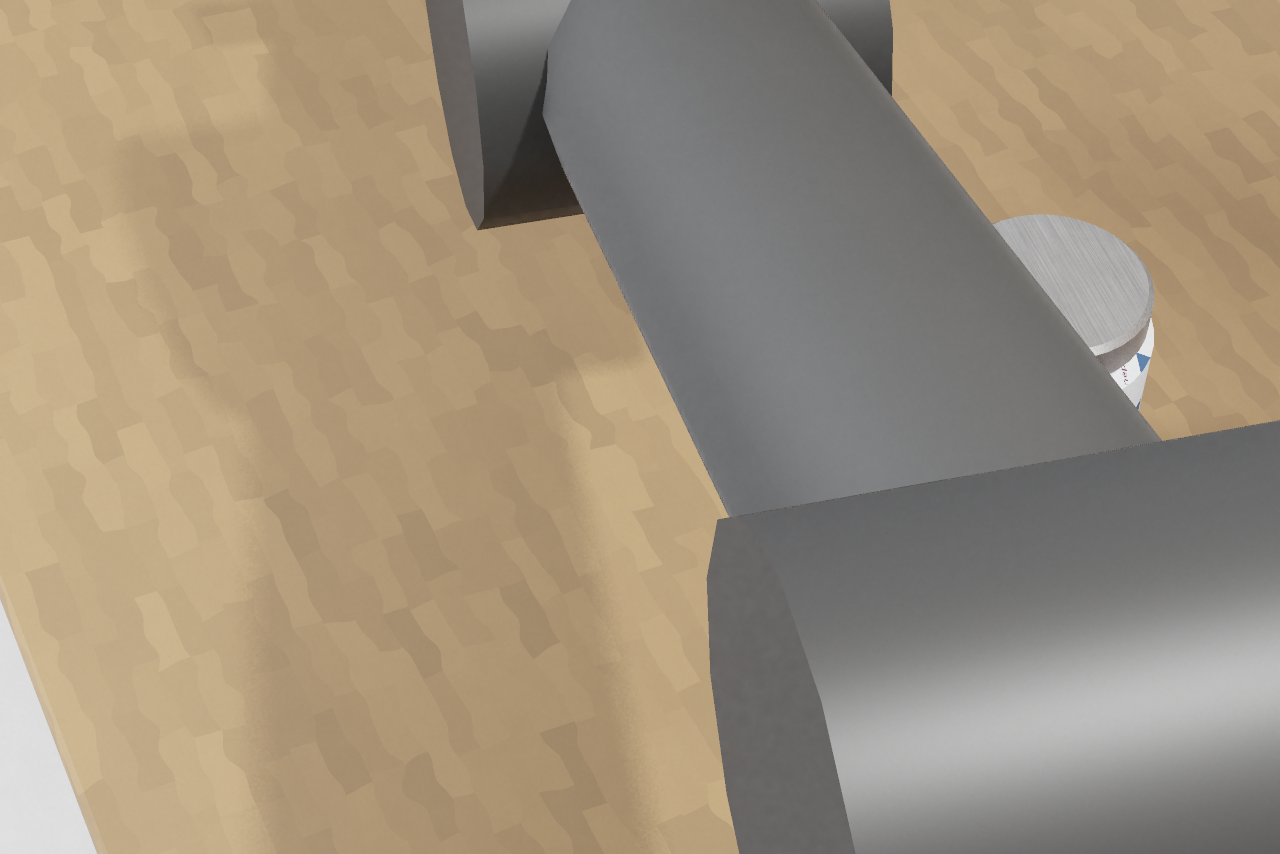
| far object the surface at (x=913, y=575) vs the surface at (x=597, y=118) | The surface at (x=597, y=118) |
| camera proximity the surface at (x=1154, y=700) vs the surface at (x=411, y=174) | The surface at (x=1154, y=700) |
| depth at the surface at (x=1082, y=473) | 37.5 centimetres |
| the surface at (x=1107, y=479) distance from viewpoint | 37.3 centimetres |
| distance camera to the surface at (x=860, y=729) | 33.8 centimetres |
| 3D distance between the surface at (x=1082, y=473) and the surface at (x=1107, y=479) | 0.4 centimetres |
